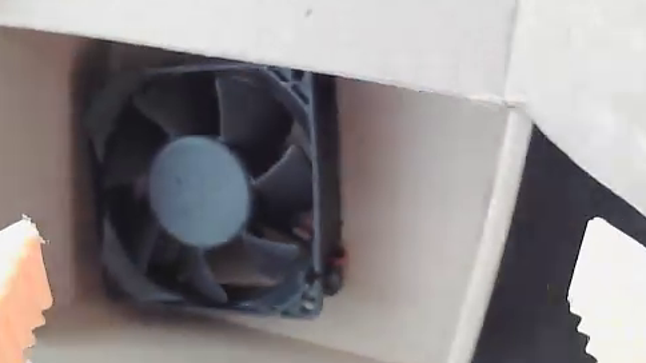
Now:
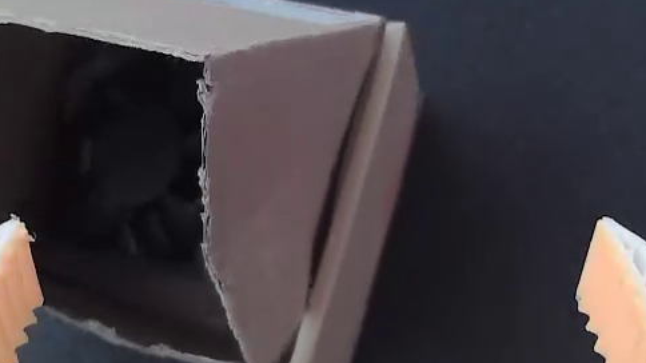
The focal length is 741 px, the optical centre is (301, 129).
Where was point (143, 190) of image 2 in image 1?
[214, 228]
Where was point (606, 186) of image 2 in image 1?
out of view
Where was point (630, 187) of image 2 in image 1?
out of view
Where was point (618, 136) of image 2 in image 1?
out of view
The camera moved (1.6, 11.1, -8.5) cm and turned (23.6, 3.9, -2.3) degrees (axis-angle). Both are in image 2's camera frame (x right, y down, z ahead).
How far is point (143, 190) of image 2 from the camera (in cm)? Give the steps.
Same point in image 1: (214, 228)
Lens distortion: small
Without the rotation = (214, 228) rotated by (-23.6, -3.9, 2.3) degrees = (132, 576)
Disparity in y = 576 - 190 = 386 px
Pixels from centre = 576 - 129 = 447 px
Depth = (focal length * move down - pixels from centre * move ahead) / disparity = (741 * 11.1 - 447 * (-8.5)) / 386 = (8225.1 - (-3799.5)) / 386 = 12024.6 / 386 = 31.2 cm
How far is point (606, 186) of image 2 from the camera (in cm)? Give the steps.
Same point in image 1: out of view, so can't triangulate
Depth ≈ 29.7 cm
